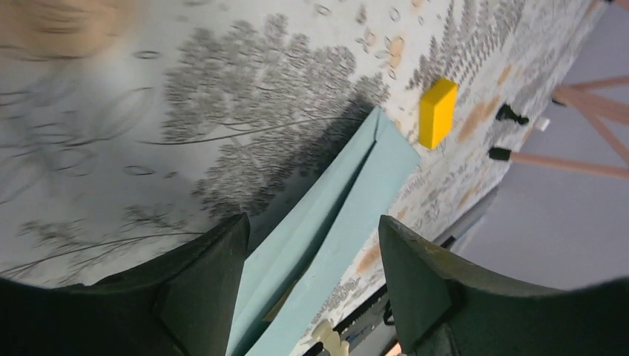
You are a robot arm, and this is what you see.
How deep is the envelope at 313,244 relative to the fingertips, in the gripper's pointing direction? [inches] About 1.0 inches.
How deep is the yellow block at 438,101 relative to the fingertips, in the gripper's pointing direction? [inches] About 3.7 inches.
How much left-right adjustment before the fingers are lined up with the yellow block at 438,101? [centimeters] 8.2 centimeters right.
